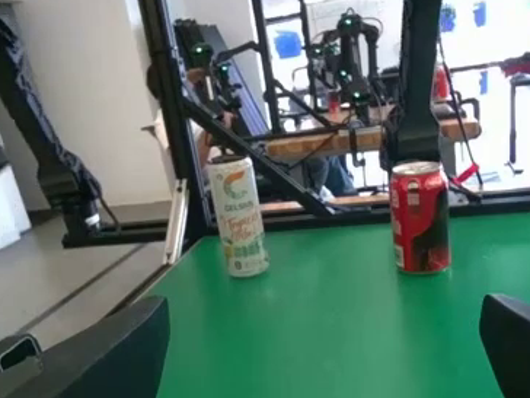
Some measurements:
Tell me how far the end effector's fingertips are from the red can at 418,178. 44.9 centimeters from the fingertips.
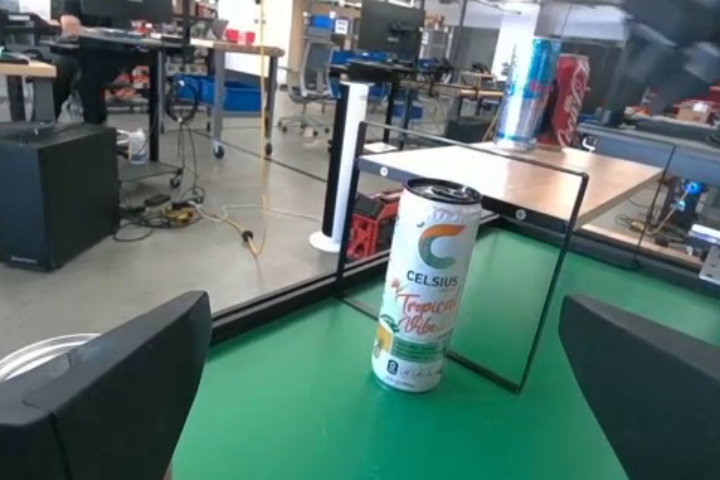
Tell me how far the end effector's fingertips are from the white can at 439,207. 21.2 centimeters from the fingertips.
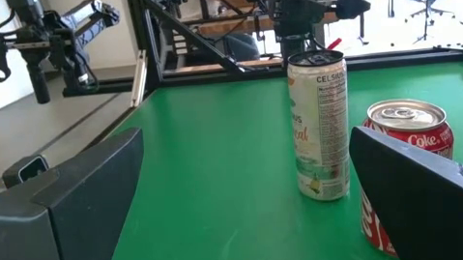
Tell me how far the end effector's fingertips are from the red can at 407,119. 16.3 centimeters from the fingertips.
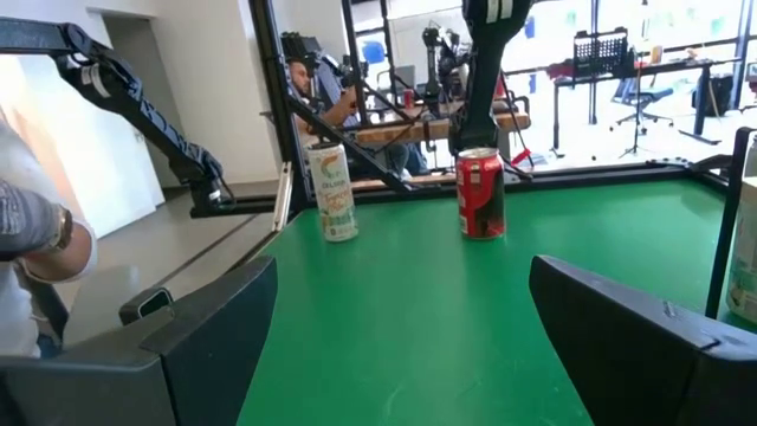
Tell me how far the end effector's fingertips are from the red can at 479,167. 44.3 centimeters from the fingertips.
